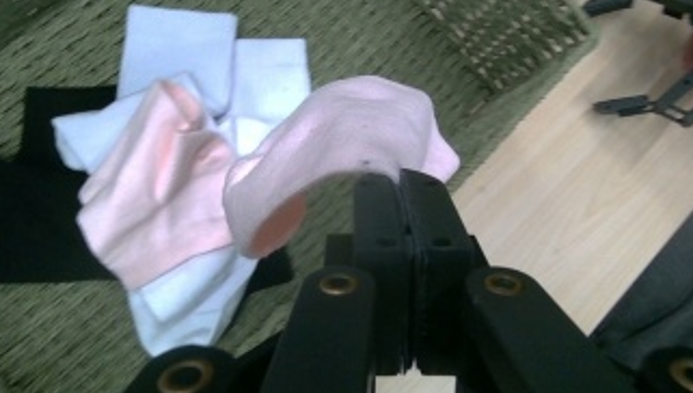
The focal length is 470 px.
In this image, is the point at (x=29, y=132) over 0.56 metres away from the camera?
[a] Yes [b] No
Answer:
b
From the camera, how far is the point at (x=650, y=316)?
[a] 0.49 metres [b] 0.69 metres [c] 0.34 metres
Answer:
a
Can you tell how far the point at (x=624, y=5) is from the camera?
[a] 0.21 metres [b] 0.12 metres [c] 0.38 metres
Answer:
c
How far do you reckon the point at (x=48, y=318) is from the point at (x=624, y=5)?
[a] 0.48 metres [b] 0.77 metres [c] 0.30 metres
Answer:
a
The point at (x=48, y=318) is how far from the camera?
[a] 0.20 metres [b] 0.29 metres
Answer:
b
